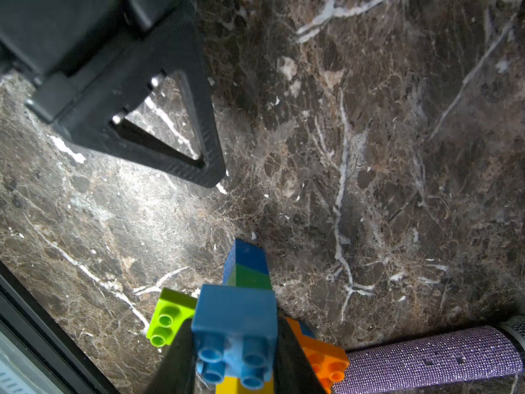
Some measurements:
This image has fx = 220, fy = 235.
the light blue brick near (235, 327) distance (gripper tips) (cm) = 1.8
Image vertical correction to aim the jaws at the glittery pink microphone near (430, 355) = down
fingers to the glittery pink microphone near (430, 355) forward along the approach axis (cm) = 8.2
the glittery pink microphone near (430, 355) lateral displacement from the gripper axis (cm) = right by 21.2
